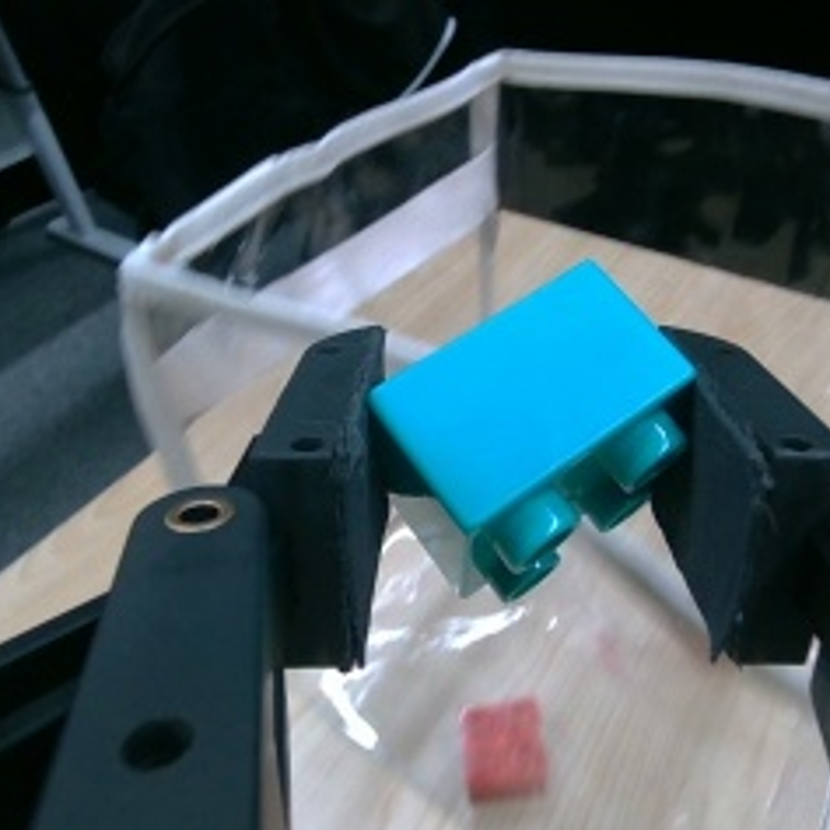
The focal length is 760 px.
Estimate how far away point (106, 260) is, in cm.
191.9
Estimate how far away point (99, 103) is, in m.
1.89
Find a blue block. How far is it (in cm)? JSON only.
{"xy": [530, 429], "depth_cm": 9.4}
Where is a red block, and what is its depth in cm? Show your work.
Pixel: (506, 751)
Endpoints: (463, 754), (539, 745)
Apparent size = sqrt((539 - 463)**2 + (754 - 745)**2) = 77 px
Real size ~ 3.0 cm
Distance from the camera = focal length * real size / apparent size = 760 * 3.0 / 77 = 29.6 cm
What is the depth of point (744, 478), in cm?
8.2
